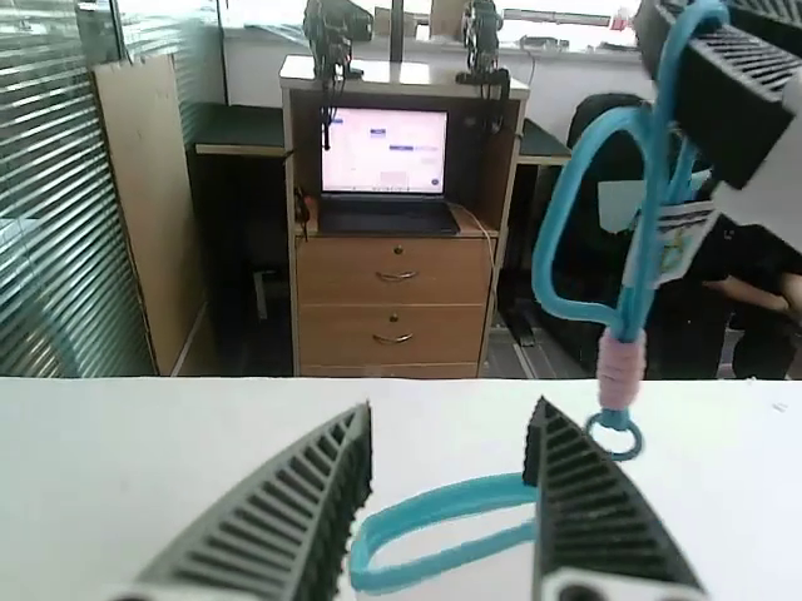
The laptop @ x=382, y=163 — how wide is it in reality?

Roughly 39.8 centimetres.

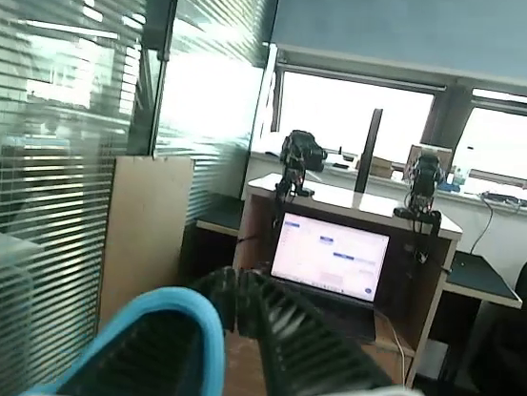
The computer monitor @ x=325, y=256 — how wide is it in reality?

Roughly 24.7 centimetres.

